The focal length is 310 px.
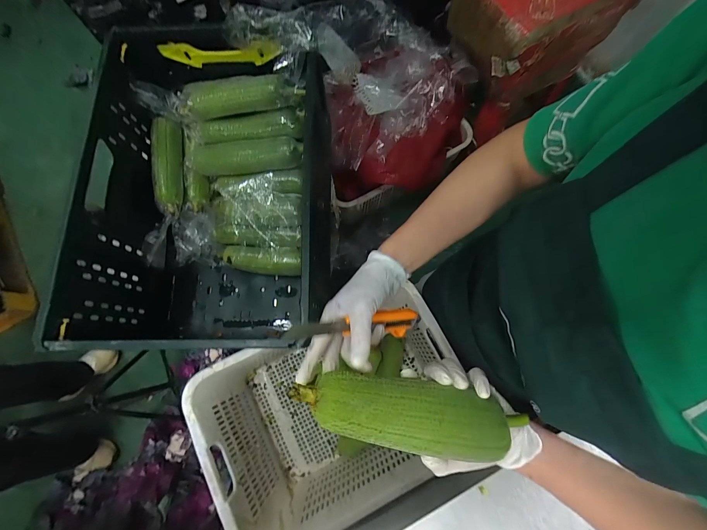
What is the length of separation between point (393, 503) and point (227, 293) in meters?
0.57

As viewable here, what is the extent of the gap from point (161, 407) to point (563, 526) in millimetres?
1168

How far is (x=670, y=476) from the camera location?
7.92 inches

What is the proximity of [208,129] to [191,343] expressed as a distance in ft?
1.43

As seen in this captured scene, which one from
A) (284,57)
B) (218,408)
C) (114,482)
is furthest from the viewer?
(114,482)

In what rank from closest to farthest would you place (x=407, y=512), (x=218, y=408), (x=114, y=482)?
(x=407, y=512), (x=218, y=408), (x=114, y=482)

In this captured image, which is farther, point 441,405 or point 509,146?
point 509,146

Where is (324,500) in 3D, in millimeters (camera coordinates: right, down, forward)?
(-67, 546, 713)

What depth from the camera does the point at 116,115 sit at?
0.55m

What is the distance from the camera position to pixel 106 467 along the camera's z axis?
101.8 cm

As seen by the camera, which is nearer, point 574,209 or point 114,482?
point 574,209

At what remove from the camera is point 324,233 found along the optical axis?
35.49 inches

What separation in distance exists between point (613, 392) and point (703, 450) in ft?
0.16

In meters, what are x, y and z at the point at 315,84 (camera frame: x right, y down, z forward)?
(-0.073, -0.346, 0.590)

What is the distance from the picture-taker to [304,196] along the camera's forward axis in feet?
1.54

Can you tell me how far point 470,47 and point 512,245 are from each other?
61.4cm

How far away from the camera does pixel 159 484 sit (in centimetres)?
99.8

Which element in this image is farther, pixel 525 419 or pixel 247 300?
pixel 247 300

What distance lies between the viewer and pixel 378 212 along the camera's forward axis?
3.911ft

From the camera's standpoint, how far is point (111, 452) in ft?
3.39

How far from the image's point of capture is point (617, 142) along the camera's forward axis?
8.44 inches

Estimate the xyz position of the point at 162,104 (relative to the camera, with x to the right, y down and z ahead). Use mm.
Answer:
(-363, -306, 584)

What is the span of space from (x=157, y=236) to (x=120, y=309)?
0.541ft
